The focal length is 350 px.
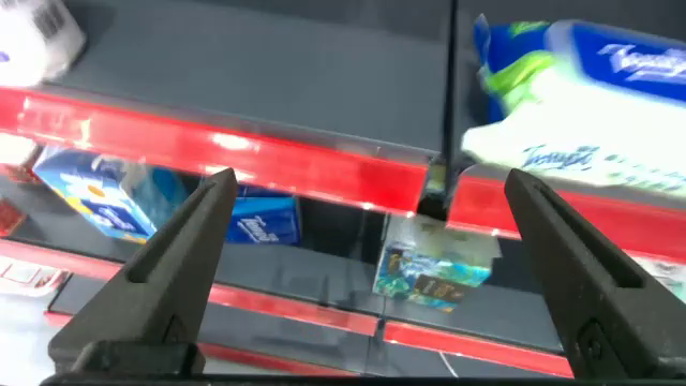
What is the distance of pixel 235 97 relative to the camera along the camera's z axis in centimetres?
27.2

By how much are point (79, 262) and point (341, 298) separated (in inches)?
19.24

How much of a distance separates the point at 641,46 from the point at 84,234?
2.764ft

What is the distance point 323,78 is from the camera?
28.9 centimetres

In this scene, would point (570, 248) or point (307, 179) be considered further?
point (307, 179)

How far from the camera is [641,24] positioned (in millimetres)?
359

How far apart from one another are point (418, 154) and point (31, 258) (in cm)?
80.3

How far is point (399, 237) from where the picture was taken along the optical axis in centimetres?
45.8

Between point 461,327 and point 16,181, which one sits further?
point 16,181

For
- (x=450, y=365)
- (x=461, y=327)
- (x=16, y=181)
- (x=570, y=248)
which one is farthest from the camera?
(x=450, y=365)

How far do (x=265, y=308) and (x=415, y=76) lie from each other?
50.5 cm

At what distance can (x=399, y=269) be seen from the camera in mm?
507

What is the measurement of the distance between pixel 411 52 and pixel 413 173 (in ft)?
0.435

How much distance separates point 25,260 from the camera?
2.269ft

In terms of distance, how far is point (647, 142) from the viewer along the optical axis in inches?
7.90

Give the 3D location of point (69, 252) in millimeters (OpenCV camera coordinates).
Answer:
(-510, 110, 660)

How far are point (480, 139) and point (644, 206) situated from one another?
133mm

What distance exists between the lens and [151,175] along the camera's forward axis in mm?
560

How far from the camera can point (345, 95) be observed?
0.909 ft

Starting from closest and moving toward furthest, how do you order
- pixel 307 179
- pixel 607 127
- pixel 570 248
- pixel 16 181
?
pixel 570 248 → pixel 607 127 → pixel 307 179 → pixel 16 181

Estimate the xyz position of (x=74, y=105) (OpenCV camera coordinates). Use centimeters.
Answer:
(-20.3, -6.7, 26.8)

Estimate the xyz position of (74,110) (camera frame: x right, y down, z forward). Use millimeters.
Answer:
(-204, -63, 269)
